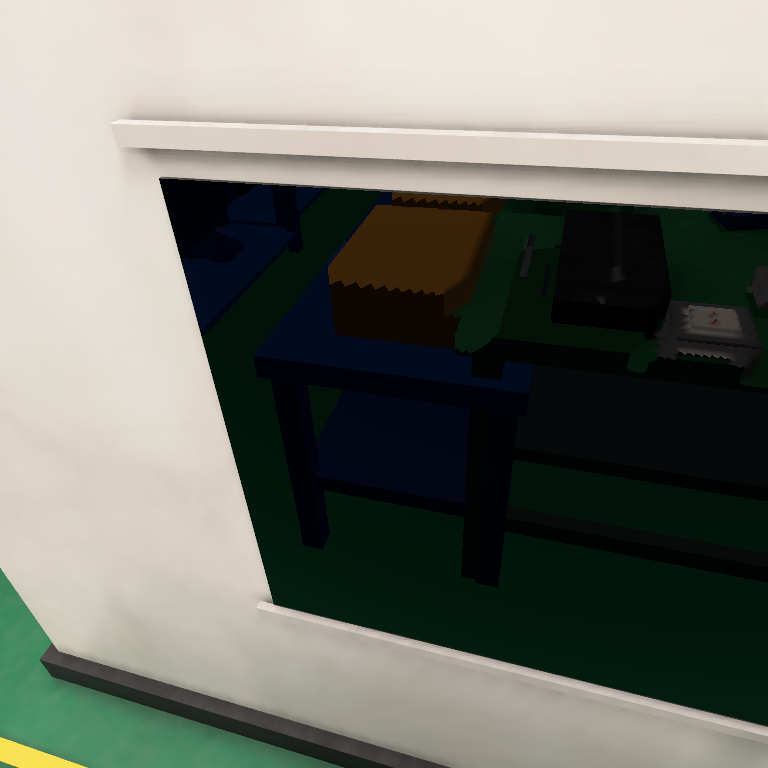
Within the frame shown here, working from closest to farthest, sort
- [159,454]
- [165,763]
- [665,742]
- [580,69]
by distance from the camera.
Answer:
[580,69] < [159,454] < [665,742] < [165,763]

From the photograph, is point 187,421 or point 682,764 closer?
point 187,421

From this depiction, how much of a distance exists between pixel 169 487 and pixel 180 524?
0.09 meters

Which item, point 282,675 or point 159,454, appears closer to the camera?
point 159,454

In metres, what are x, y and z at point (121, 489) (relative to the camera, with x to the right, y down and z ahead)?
(-0.408, 0.164, 0.950)

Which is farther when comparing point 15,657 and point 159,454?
point 15,657

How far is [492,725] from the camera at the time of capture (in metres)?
1.07

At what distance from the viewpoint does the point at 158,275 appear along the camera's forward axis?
66.8 centimetres

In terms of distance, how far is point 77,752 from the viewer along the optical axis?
1352mm

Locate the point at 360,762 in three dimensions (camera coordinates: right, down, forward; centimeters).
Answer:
(-4.8, 78.1, 126.1)

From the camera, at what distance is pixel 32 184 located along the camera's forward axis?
0.64 meters

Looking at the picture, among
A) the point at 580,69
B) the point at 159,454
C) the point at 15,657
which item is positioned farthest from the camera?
the point at 15,657

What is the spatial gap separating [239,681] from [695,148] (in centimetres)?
125.4

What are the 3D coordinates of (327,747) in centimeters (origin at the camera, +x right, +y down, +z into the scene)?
(-11.7, 75.1, 126.3)

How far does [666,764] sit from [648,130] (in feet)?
3.25

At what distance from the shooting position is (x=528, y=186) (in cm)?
49.9

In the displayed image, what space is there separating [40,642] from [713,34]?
1833 millimetres

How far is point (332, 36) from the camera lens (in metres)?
0.47

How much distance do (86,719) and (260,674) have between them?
1.705ft

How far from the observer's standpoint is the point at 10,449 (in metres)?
0.97

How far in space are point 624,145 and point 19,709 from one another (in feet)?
5.60

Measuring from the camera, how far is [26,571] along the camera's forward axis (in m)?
1.24

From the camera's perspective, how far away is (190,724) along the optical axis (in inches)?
54.67
